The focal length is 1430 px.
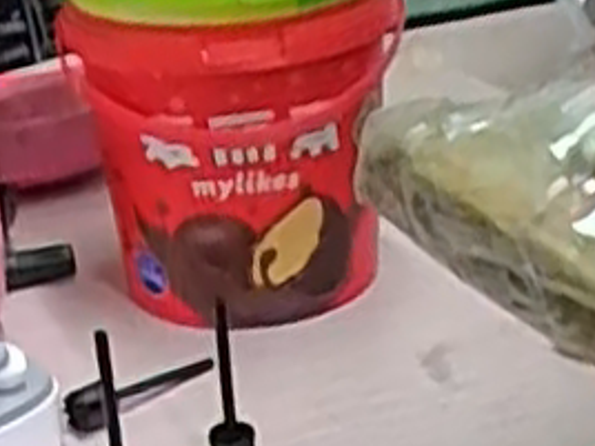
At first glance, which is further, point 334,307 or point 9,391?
point 334,307

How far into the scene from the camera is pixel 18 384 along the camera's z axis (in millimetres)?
471

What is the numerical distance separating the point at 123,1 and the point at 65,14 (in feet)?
0.16

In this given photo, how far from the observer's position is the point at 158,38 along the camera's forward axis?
51.0 centimetres

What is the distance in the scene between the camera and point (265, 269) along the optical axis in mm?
554

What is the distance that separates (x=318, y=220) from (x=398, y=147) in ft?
0.67

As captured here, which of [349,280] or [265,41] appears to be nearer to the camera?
[265,41]

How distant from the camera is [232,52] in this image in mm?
503

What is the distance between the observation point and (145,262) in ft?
1.86

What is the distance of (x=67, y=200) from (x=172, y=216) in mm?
164

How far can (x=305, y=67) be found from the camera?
51.9 cm

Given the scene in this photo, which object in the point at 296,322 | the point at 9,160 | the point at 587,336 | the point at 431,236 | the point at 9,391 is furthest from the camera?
the point at 9,160

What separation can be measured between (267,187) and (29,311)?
13.7cm

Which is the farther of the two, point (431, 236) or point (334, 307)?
point (334, 307)

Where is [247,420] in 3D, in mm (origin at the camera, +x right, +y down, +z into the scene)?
(-17, 65, 473)

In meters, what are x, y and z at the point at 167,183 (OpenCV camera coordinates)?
(-0.050, -0.015, 0.545)

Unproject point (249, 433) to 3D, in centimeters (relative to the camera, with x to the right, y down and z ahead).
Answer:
(-1.6, 6.9, 47.1)

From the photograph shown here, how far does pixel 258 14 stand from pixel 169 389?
0.14 metres

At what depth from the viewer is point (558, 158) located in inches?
12.38

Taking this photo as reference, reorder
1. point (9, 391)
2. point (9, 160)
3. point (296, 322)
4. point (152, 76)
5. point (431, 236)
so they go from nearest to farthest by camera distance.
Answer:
point (431, 236) → point (9, 391) → point (152, 76) → point (296, 322) → point (9, 160)

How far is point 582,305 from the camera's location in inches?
10.98

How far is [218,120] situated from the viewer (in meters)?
0.52

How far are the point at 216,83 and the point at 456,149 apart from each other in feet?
0.62
